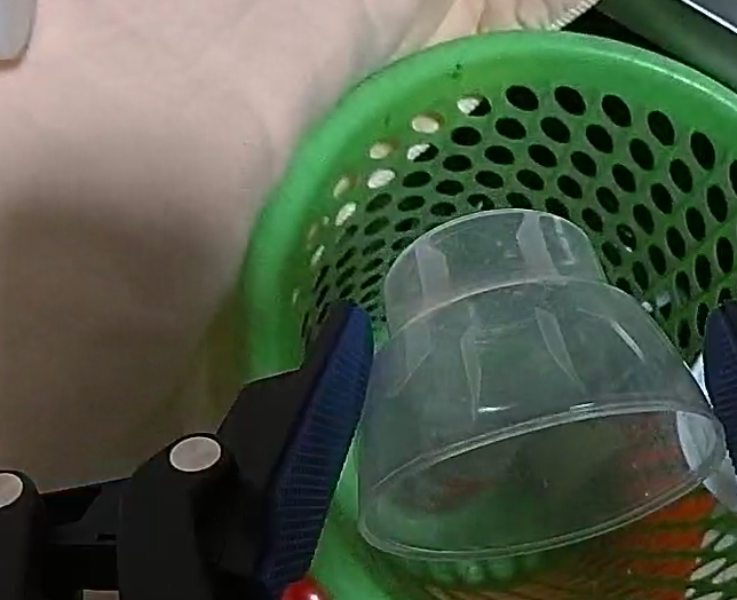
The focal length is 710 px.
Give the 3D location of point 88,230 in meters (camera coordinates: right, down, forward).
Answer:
(-0.076, -0.015, 0.179)

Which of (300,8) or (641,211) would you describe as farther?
(641,211)

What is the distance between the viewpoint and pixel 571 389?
0.354 ft

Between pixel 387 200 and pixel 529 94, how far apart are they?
0.08m

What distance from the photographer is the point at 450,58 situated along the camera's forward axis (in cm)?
26.2

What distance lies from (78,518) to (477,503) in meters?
0.08

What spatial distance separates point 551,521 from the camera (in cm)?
13.7

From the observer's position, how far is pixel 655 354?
0.11 metres

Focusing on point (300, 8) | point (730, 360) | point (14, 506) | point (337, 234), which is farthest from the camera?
point (337, 234)

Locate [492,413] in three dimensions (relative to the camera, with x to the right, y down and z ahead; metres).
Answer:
(0.019, 0.018, 0.110)

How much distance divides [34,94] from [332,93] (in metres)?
0.10

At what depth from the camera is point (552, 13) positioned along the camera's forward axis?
272 millimetres

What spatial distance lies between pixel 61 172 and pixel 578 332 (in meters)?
0.14

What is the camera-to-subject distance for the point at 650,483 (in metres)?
0.13

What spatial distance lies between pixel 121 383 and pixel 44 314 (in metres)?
0.03

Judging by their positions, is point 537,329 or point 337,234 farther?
point 337,234

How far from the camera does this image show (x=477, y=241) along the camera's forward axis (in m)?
0.14

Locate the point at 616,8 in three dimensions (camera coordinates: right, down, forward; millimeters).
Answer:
(110, -130, 284)

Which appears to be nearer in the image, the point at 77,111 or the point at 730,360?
the point at 730,360

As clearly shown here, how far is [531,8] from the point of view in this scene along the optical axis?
0.894ft

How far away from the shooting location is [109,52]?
0.20 metres

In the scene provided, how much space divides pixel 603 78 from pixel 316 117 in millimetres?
140

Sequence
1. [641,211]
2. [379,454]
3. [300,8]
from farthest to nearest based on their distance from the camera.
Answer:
[641,211] > [300,8] > [379,454]
